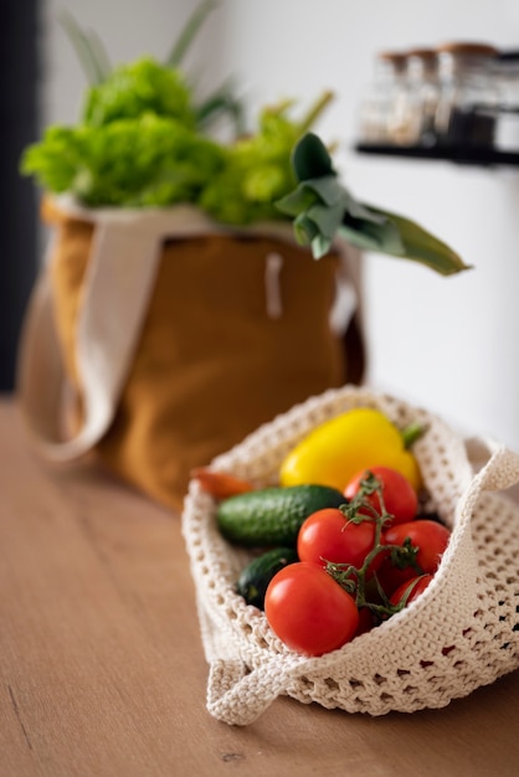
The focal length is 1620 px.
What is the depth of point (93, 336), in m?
1.483
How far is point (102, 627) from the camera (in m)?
1.222
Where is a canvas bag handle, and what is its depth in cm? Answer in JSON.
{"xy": [109, 319], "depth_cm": 147.2}
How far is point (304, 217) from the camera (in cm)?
124.7
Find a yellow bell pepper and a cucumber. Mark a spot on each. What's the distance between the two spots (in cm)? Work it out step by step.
Yellow bell pepper: at (349, 451), depth ≈ 127.7 cm
Cucumber: at (272, 514), depth ≈ 123.8 cm
Gap across the image ≈ 7.7 cm
Depth gap = 127.7 − 123.8 = 3.9 cm
Total distance = √(gap across the image² + depth gap²) = √(7.7² + 3.9²) = 8.6 cm
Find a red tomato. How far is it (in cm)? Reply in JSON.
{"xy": [309, 610], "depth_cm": 107.7}
